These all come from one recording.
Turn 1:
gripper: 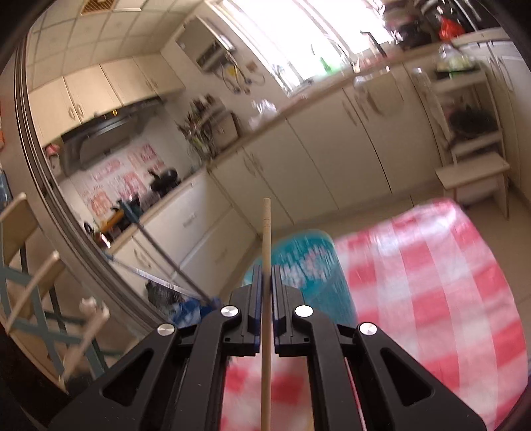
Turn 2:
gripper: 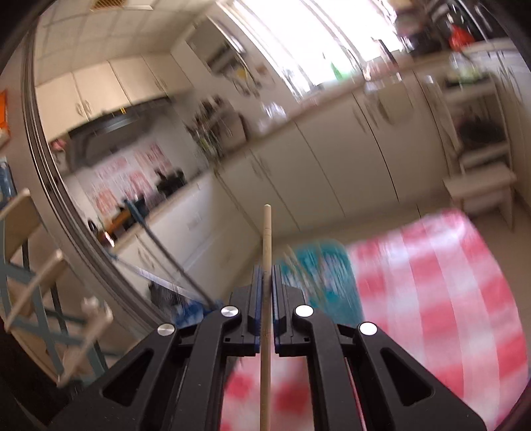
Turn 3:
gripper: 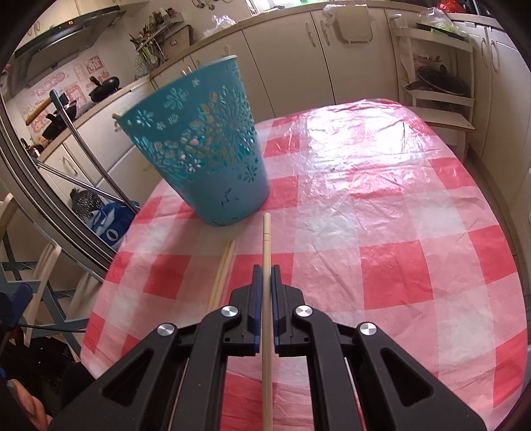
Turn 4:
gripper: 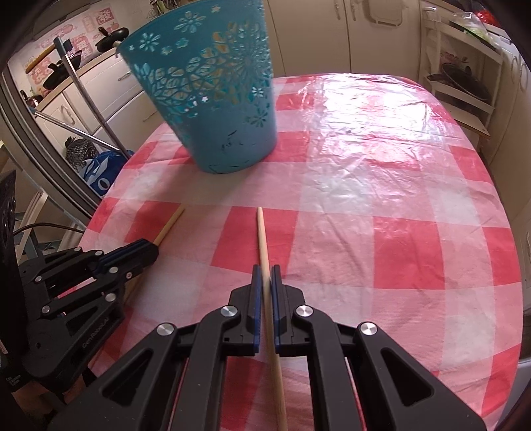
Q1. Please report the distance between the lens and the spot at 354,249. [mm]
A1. 127

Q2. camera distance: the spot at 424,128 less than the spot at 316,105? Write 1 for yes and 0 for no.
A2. 1

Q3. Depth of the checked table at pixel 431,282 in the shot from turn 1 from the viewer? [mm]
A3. 233

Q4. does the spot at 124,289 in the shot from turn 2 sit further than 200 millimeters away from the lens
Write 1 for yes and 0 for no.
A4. 1

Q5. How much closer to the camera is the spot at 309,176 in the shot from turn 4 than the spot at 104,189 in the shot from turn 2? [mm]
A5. 1099

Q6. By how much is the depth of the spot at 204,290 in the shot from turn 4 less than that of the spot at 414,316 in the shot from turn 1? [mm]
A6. 83

